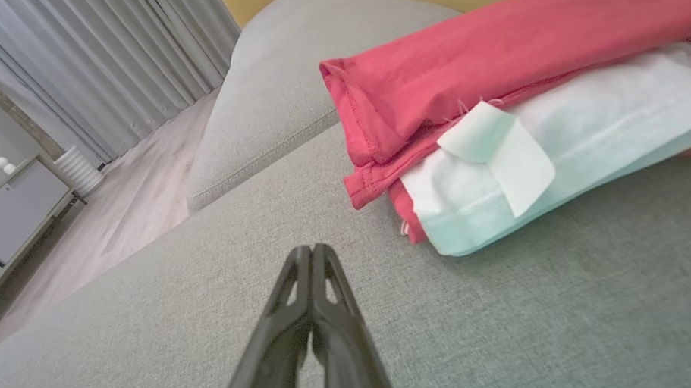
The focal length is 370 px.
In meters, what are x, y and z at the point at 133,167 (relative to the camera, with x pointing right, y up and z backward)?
(-1.654, 0.215, -2.788)

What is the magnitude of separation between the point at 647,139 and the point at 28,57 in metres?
4.30

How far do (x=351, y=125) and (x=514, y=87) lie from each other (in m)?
0.10

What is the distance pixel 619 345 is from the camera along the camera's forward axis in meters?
0.13

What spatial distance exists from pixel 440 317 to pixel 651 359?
0.07m

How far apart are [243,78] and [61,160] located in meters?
2.73

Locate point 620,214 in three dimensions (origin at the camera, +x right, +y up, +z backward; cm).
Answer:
(11.4, -0.9, -16.4)

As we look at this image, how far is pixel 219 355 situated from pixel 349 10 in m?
0.85

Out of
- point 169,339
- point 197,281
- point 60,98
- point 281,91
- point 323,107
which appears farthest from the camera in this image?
point 60,98

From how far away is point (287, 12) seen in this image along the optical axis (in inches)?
61.88

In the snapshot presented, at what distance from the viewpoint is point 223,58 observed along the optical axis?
134.41 inches

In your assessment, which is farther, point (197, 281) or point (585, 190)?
point (197, 281)

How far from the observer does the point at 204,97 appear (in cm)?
344.0

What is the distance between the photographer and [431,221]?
168mm

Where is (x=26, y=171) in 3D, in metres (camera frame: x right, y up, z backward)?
(-2.163, 0.163, -2.322)

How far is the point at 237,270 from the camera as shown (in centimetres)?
25.7

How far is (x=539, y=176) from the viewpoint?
5.70 inches

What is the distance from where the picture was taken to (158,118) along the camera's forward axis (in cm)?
355.3

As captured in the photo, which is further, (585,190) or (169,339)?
(169,339)

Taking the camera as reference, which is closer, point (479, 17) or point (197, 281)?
point (479, 17)

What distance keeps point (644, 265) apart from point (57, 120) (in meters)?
4.36

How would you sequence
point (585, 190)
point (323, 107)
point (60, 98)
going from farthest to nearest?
point (60, 98) → point (323, 107) → point (585, 190)

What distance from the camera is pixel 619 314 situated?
0.14 meters
